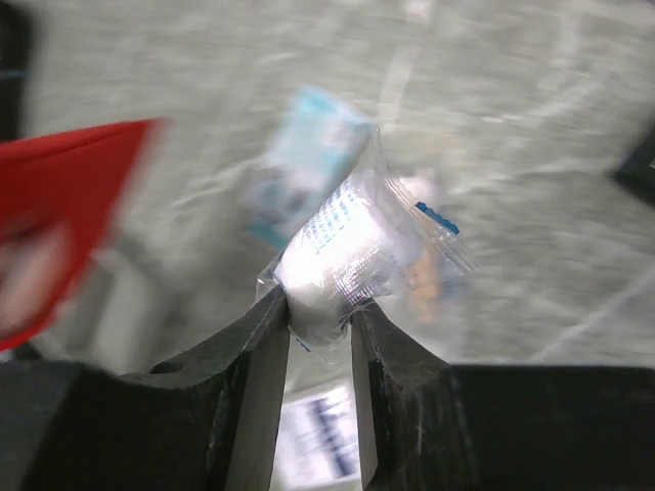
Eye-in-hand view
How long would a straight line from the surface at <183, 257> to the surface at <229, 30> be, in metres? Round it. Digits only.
0.20
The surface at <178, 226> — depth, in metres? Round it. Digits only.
0.36
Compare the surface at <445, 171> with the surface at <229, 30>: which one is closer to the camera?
surface at <445, 171>
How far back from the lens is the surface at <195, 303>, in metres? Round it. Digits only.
0.36
